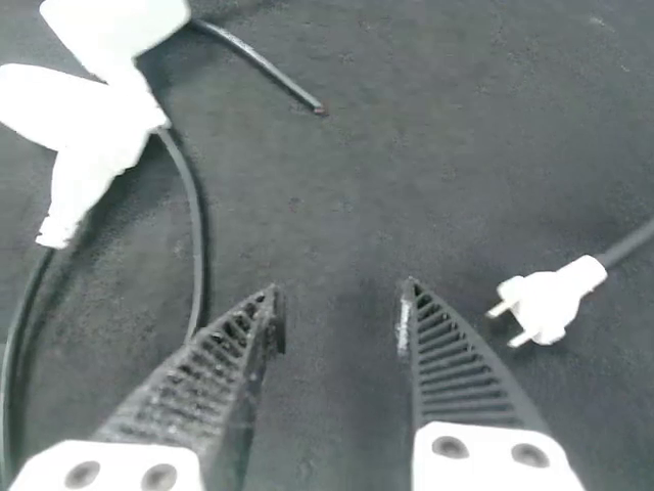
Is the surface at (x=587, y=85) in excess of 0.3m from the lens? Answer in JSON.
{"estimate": false}
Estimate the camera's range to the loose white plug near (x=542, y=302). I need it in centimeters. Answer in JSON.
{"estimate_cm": 15.6}
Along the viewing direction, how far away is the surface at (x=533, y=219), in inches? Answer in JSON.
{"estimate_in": 7.0}
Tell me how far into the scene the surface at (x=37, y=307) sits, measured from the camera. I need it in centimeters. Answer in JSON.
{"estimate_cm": 16.5}
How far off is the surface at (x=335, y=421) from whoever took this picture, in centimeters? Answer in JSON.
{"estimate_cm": 15.6}
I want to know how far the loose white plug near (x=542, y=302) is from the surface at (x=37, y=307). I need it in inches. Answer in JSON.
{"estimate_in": 6.9}
